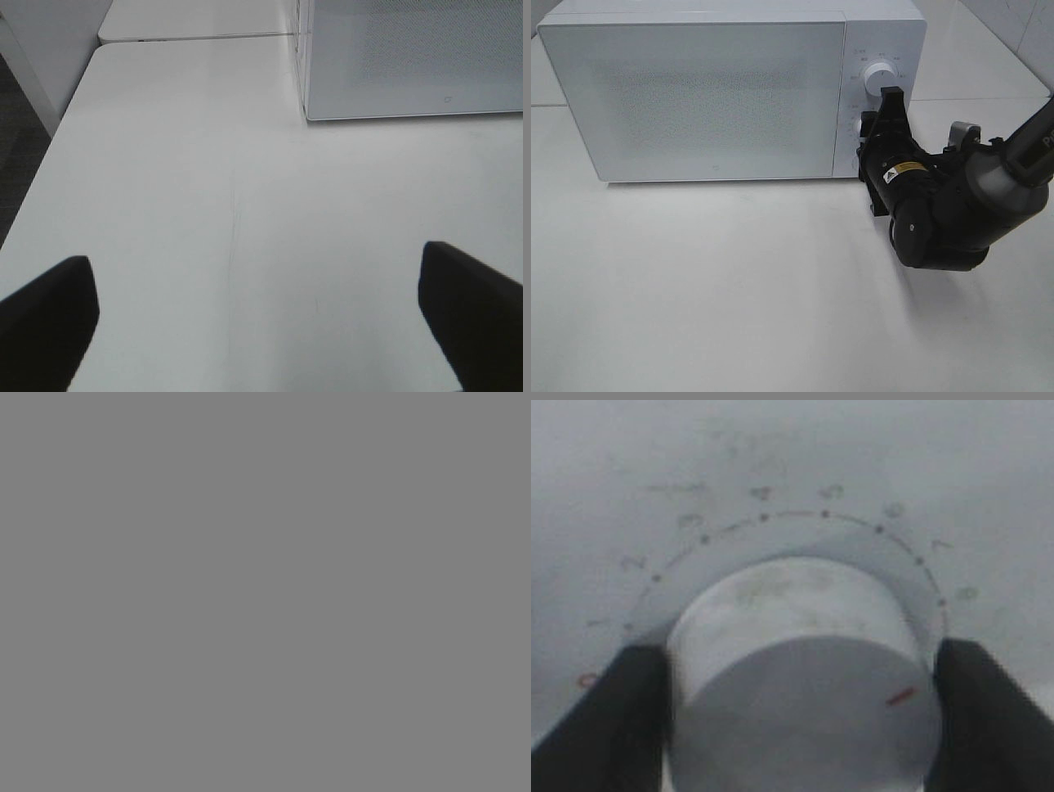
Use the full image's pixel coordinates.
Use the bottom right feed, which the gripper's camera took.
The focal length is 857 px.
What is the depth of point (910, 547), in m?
0.120
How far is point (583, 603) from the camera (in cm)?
11.6
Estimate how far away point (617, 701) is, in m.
0.100
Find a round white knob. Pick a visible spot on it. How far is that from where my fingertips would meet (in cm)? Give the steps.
Where the fingertips would meet: at (791, 718), depth ≈ 12.0 cm
Round white knob: at (798, 691), depth ≈ 10.5 cm
Forward = object depth − fingertip depth = 10.5 − 12.0 = -1.5 cm
Right of the fingertips ≈ 0.1 cm
Down from the fingertips ≈ -0.7 cm
Straight-line distance = √(forward² + right² + down²) = √((-1.5)² + 0.1² + (-0.7)²) = 1.7 cm
